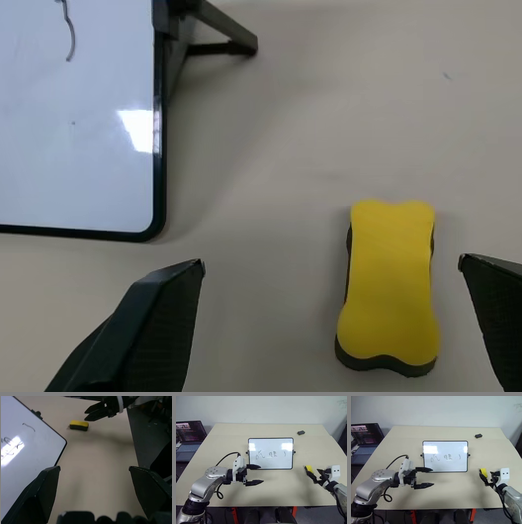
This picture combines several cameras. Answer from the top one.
What is the length of the eraser at (391,286) at its widest or tallest, whichever is longer?
[a] 6.7 centimetres
[b] 3.4 centimetres
[a] 6.7 centimetres
How wide must the gripper open to fit around the eraser at (391,286)?
[a] 1.5 centimetres
[b] 4.9 centimetres
[c] 3.3 centimetres
[d] 2.2 centimetres
[c] 3.3 centimetres
Checking: how far is the eraser at (391,286) from my camera right now?
[a] 7.2 centimetres
[b] 15.1 centimetres
[b] 15.1 centimetres
